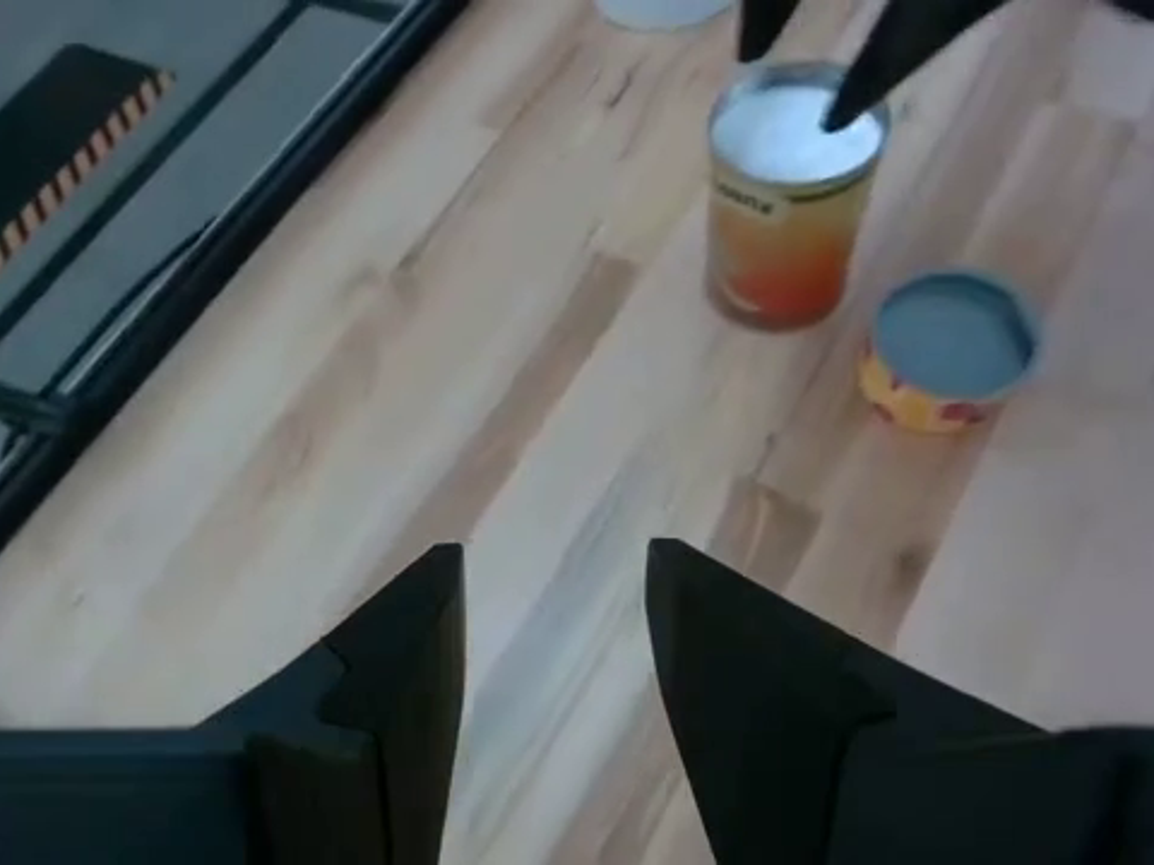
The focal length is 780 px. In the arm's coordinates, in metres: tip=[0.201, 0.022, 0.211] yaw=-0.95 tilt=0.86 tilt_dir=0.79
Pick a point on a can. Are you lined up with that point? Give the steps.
Can: at (792, 169)
Where the gripper would land if it went straight down: (623, 761)
Offset right in the picture ≈ 0.086 m
Offset up in the picture ≈ 0.198 m
Picture right, in the arm's axes = (cos(yaw), sin(yaw)) = (cos(-0.95), sin(-0.95)) = (0.582, -0.813)
Picture up, in the arm's axes = (-sin(yaw), cos(yaw)) = (0.813, 0.582)
Move = offset right · picture right + offset up · picture up = 0.086 · (0.582, -0.813) + 0.198 · (0.813, 0.582) = (0.211, 0.045) m
New position = tip + move = (0.201, 0.022) + (0.211, 0.045) = (0.412, 0.067) m
Length of the move = √(0.211² + 0.045²) = 0.216 m
Lined up (within 0.02 m)? 0.216 ≥ 0.02, so no
